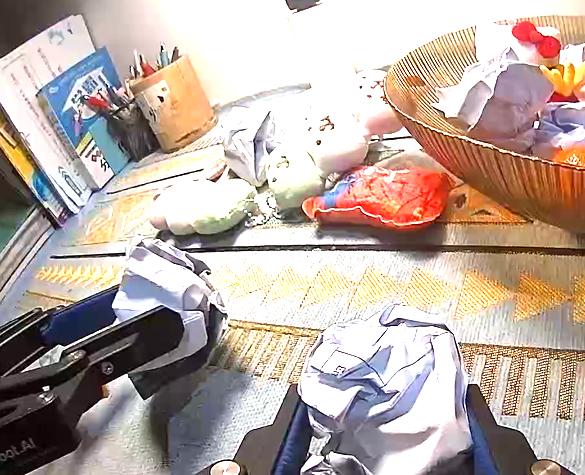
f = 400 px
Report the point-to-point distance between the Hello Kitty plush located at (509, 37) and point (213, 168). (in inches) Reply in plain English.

Approximately 11.5 in.

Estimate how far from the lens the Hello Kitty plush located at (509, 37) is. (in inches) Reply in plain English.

Around 7.8 in.

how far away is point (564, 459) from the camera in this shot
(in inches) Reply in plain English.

It's about 3.7 in away.

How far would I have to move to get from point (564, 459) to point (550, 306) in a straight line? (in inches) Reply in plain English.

Roughly 2.7 in in a straight line.

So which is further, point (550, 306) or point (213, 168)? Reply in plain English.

It would be point (213, 168).

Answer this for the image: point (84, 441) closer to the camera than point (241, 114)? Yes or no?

yes

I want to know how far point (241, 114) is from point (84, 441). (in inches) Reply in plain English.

Approximately 10.6 in.

